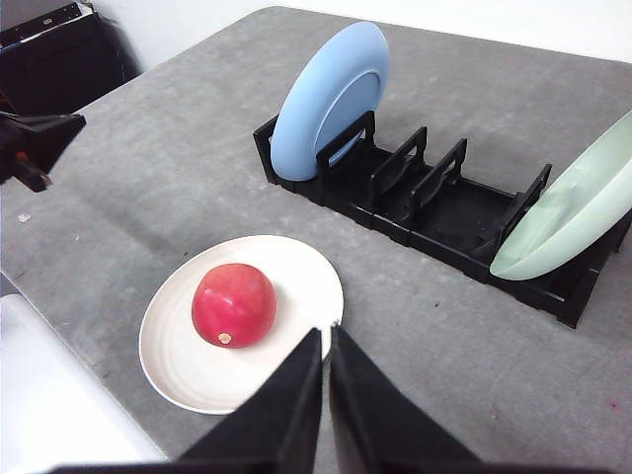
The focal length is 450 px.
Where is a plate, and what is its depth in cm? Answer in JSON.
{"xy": [204, 377], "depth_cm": 41.7}
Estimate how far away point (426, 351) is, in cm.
40.9
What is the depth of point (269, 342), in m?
0.44
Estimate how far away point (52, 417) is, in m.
0.42
